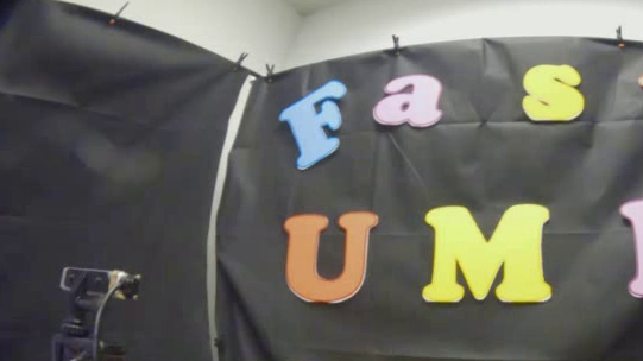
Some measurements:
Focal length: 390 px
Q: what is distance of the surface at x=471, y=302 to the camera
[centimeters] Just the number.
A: 89.4
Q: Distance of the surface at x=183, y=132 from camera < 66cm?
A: No.
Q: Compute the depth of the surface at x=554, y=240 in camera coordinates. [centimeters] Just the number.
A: 84.4
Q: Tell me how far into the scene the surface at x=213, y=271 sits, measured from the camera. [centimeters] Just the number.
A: 126.1
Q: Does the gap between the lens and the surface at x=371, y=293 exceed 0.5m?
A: Yes.
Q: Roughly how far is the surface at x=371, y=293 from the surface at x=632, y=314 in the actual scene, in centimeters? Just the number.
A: 72.4
